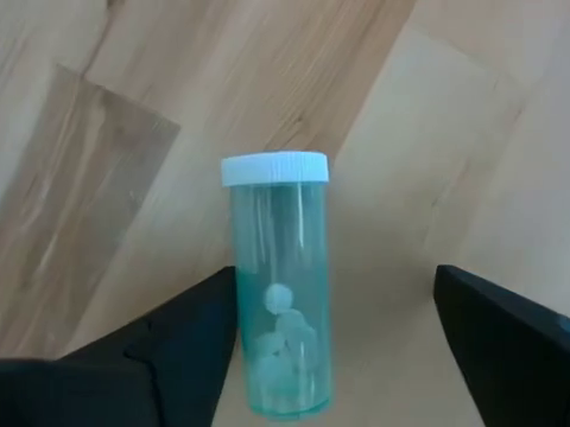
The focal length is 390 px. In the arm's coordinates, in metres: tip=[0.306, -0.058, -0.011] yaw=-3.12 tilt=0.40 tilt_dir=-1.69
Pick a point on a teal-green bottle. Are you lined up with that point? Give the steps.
Teal-green bottle: at (277, 285)
Where the gripper would land: (335, 284)
Offset right in the image ≈ -0.017 m
Offset up in the image ≈ 0.001 m
Image right, in the arm's axes = (cos(yaw), sin(yaw)) = (cos(-3.12), sin(-3.12)) = (-1.000, -0.022)
Image up, in the arm's axes = (-sin(yaw), cos(yaw)) = (0.022, -1.000)
Move = offset right * image right + offset up * image up = -0.017 * (-1.000, -0.022) + 0.001 * (0.022, -1.000) = (0.017, -0.001) m
Target = tip + move = (0.306, -0.058) + (0.017, -0.001) = (0.323, -0.059) m
Distance to move = sqrt(0.017^2 + (-0.001)^2) = 0.017 m
Lined up (within 0.02 m)? 0.017 < 0.02, so yes
